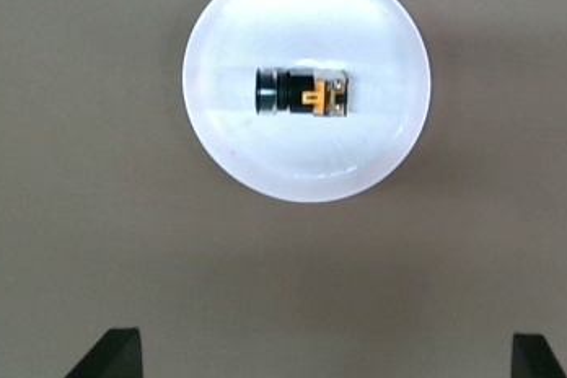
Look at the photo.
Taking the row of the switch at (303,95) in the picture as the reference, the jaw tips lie below it.
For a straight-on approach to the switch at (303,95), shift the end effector 4 centimetres left and 4 centimetres up.
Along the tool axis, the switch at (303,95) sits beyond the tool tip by 30 centimetres.
